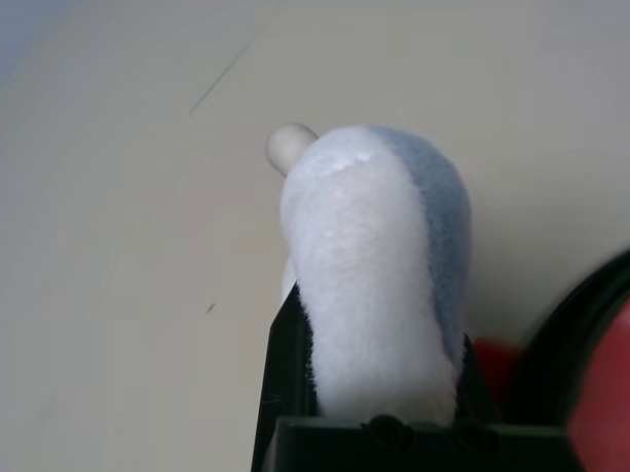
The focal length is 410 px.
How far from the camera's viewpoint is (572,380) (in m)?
0.123

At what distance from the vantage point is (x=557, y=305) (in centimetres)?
13.7

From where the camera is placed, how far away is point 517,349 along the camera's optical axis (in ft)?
0.456

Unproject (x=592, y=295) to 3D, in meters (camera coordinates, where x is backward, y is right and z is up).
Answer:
(-0.131, 0.091, -0.019)

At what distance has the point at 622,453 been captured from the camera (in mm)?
113

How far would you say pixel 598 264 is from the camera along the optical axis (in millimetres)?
135

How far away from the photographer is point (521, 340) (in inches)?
5.48

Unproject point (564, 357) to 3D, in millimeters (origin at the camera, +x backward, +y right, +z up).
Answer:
(-127, 80, -39)

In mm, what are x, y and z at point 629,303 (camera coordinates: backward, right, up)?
(-123, 97, -21)

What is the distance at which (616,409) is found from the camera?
117 millimetres

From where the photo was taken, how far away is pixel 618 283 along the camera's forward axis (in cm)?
12.7

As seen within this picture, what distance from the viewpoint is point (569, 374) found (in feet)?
0.407
